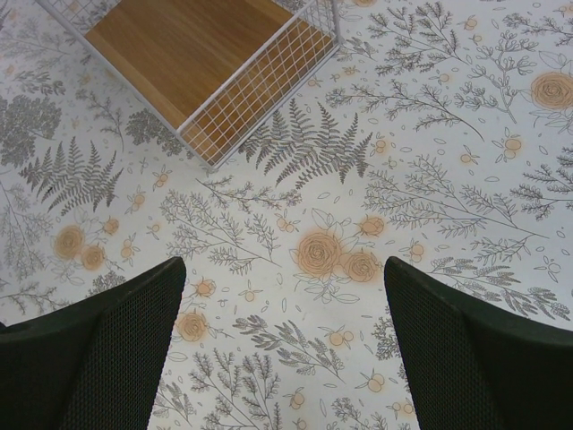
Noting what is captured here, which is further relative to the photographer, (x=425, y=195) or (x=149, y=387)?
(x=425, y=195)

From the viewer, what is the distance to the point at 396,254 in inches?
12.40

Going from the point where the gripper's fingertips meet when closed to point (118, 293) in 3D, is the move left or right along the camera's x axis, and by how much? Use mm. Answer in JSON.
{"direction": "left", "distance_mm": 47}

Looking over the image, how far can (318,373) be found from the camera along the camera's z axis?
304mm

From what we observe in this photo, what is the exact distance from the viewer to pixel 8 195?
0.45m

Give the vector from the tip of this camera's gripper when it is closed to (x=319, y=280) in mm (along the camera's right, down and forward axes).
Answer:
(31, 38, 176)

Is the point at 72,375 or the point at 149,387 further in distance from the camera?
the point at 149,387

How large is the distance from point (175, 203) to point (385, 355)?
25.8 cm

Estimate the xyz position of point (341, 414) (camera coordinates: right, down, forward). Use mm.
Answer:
(46, 163, 291)

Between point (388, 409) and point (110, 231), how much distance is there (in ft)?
1.09

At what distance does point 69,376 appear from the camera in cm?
7.1

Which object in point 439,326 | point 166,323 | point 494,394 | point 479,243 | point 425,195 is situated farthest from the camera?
point 425,195

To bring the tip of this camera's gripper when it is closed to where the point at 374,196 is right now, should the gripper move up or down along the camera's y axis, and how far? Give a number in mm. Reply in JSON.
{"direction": "up", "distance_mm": 40}

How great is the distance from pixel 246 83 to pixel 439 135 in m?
0.21

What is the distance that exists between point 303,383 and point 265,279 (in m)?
0.10

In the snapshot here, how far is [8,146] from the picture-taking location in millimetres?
469

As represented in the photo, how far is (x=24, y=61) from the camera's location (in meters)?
0.51

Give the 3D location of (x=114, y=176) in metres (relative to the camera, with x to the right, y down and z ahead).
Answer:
(-0.204, -0.051, 0.413)

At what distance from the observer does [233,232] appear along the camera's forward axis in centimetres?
35.8

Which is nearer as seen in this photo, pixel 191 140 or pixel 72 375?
pixel 72 375

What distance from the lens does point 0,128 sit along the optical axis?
48.2 centimetres

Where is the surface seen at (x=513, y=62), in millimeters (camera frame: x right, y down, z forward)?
(220, -152, 337)

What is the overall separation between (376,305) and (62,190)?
1.275ft

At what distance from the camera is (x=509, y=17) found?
35.1 cm

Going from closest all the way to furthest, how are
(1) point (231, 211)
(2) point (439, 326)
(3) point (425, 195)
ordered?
(2) point (439, 326), (3) point (425, 195), (1) point (231, 211)

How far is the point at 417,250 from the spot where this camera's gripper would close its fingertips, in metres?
0.20

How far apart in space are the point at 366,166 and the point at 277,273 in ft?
0.45
